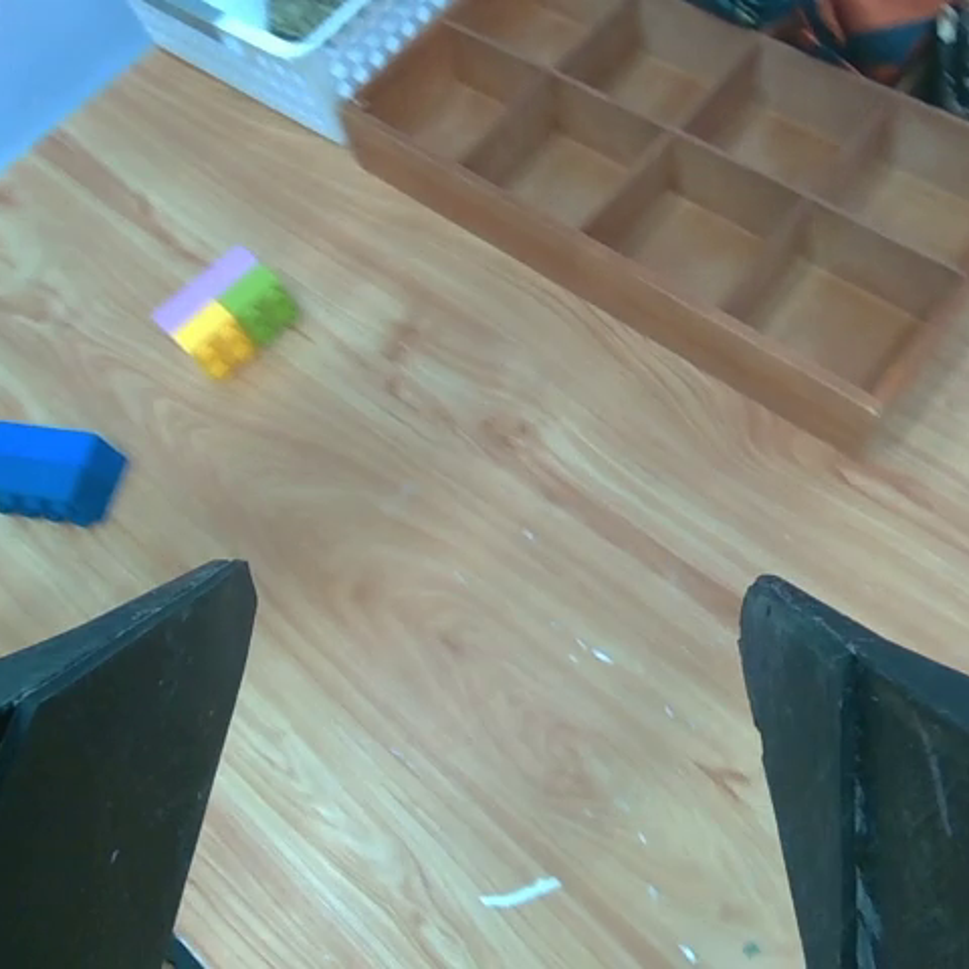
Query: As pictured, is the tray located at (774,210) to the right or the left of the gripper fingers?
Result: right
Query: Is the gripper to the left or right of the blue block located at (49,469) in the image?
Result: right
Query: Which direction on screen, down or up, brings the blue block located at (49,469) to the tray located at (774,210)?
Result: up
